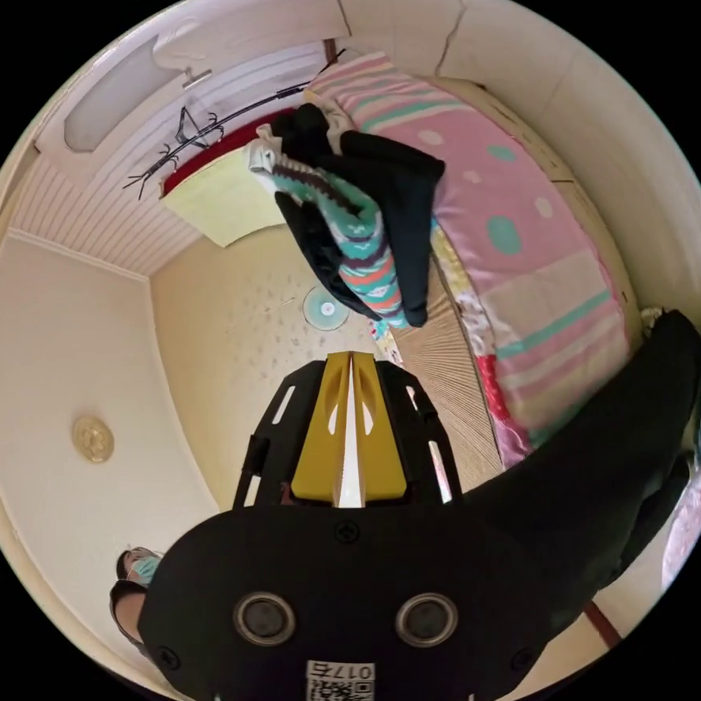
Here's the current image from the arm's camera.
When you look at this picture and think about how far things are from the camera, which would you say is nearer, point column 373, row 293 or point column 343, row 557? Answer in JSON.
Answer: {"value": "point column 343, row 557"}
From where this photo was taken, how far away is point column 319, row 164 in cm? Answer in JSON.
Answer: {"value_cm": 23.5}
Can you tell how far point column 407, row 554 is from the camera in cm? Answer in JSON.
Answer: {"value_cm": 3.8}
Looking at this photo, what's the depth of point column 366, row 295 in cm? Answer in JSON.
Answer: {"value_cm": 33.0}
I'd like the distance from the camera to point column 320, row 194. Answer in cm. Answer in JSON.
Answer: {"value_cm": 23.4}
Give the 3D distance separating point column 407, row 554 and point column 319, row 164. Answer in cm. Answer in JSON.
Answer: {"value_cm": 35.4}
